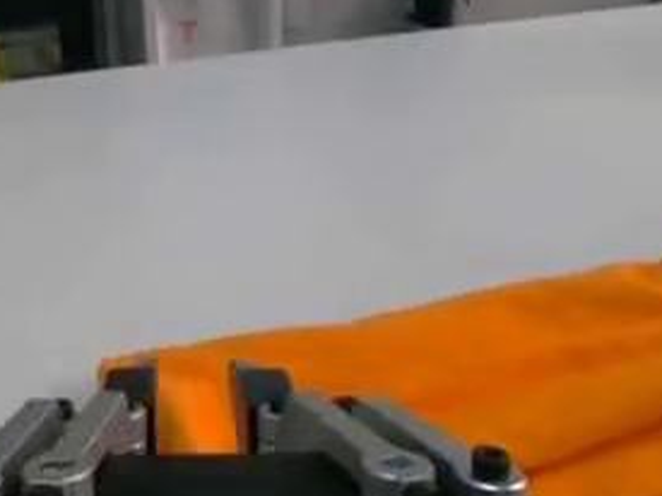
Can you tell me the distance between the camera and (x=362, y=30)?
2.089 metres

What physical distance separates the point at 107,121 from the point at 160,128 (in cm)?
4.2

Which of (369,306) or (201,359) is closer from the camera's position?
(201,359)

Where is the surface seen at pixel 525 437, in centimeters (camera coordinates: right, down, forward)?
(6.4, 6.3, 29.3)

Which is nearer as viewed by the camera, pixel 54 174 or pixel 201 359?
pixel 201 359

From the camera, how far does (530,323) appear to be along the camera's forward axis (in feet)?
1.092

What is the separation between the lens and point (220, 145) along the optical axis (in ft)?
1.638

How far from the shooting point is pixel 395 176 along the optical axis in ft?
1.537

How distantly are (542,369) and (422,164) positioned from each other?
19.4 centimetres

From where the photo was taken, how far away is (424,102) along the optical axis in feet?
1.886

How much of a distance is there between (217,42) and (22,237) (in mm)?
1293

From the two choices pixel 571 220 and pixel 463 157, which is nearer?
pixel 571 220

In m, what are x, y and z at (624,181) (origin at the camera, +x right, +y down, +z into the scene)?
(0.155, -0.037, 0.471)

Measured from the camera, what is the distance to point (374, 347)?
0.309 m

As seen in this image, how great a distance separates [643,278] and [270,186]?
191 millimetres

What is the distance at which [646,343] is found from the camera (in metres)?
0.325

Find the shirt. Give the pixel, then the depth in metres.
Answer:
(643, 369), 0.301 metres

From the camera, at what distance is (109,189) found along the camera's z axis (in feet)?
1.455
